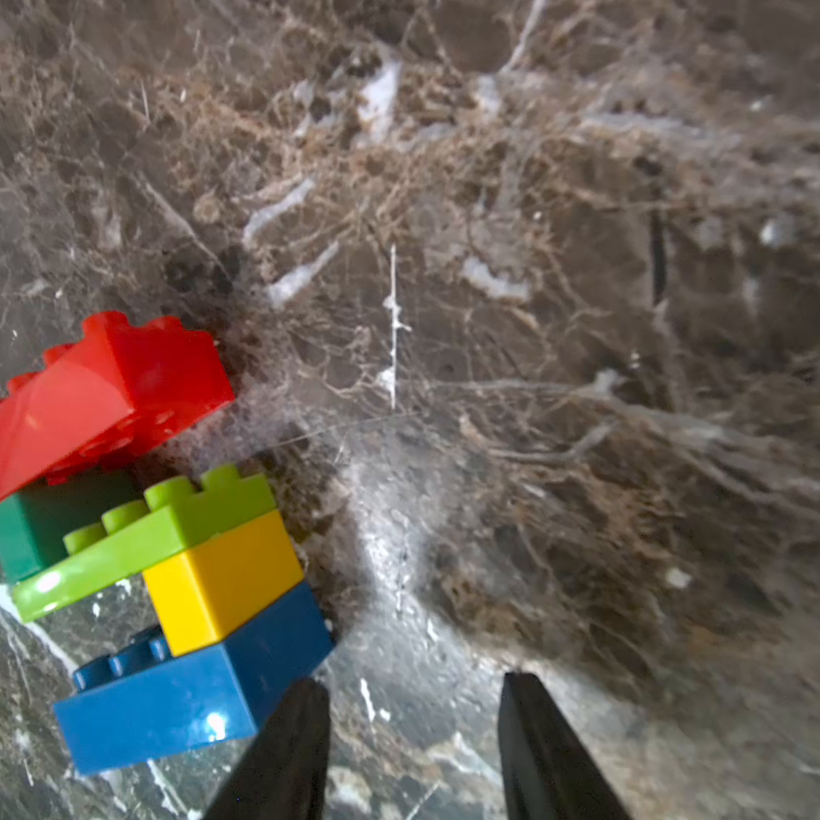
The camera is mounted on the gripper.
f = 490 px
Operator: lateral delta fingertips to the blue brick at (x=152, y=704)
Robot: 6.1 centimetres left
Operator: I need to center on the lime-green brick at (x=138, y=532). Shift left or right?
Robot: left
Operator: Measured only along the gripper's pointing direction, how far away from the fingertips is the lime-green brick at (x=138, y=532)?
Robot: ~2.4 centimetres
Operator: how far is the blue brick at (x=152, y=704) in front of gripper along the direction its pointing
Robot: ~1.0 centimetres
